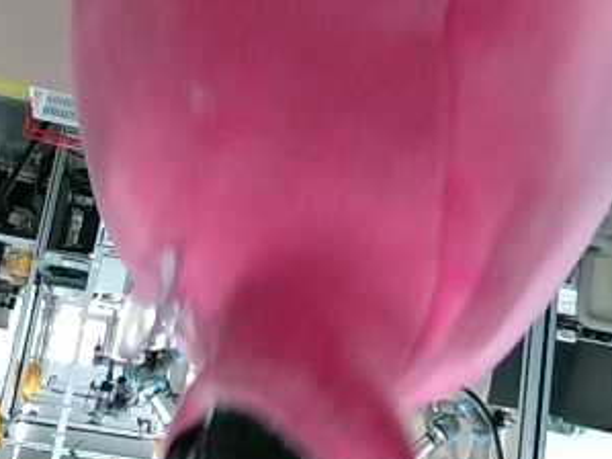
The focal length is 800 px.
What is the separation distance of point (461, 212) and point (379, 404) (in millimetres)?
70

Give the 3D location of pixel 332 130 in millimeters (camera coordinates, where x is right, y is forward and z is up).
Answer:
(8, 233, 29)

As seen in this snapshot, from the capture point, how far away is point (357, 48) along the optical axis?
0.782ft

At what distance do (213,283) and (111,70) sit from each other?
3.49 inches

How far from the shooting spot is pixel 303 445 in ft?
0.597

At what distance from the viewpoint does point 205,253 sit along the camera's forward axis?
23.8 cm

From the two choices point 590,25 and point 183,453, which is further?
point 590,25

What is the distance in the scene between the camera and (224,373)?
0.650 ft

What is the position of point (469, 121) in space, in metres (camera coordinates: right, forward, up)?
(0.048, 0.237, 0.032)

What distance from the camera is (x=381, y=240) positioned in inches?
8.97

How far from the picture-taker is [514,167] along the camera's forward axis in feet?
0.806

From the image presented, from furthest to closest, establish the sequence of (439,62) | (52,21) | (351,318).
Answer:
1. (52,21)
2. (439,62)
3. (351,318)

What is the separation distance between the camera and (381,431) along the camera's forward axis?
18.7 cm

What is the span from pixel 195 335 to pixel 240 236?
0.031m

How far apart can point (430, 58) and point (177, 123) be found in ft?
0.267

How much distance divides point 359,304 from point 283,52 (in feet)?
0.265

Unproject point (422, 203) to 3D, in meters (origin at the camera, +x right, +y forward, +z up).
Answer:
(0.033, 0.231, 0.008)

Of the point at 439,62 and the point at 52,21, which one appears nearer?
the point at 439,62

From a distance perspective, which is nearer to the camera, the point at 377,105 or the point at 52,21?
the point at 377,105

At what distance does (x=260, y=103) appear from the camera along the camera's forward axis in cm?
24.0

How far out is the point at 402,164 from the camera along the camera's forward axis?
0.755 feet

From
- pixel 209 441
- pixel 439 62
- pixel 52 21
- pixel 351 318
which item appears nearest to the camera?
pixel 209 441

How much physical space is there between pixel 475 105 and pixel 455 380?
8.4cm
